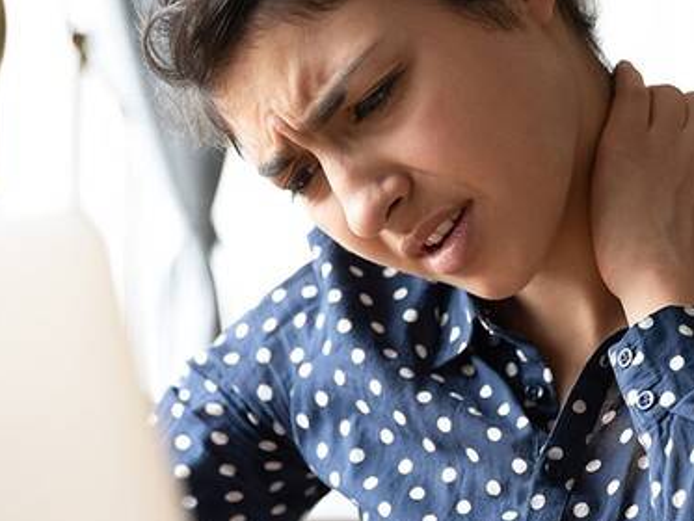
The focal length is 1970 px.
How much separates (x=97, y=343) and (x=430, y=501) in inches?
36.8

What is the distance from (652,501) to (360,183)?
0.28 metres

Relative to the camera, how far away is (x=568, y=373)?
1.40 meters

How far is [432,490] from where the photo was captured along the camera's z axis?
53.9 inches

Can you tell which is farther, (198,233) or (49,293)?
(198,233)

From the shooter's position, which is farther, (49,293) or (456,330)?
(456,330)

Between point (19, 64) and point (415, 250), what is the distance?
2.15 m

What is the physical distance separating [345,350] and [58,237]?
1024 millimetres

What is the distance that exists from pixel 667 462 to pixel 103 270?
2.53ft

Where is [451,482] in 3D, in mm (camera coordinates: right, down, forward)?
(72, 154, 1362)

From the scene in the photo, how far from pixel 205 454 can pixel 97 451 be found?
1067 mm

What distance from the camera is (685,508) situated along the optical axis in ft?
3.75

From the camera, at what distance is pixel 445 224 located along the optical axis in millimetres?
1304

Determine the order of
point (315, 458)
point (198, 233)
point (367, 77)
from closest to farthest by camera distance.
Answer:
point (367, 77), point (315, 458), point (198, 233)

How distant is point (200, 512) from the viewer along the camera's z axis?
1.52 m

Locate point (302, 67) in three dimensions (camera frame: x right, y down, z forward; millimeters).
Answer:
(-28, -122, 1252)

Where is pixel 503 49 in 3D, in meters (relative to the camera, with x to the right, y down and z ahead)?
(0.11, -0.14, 1.33)

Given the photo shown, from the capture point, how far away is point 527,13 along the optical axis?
1376mm

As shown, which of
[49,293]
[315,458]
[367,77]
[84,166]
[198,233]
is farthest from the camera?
[84,166]

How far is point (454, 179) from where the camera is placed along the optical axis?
1.29 meters

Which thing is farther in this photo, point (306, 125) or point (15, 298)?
point (306, 125)

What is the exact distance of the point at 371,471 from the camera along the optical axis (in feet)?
4.70

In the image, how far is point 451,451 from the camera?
54.1 inches
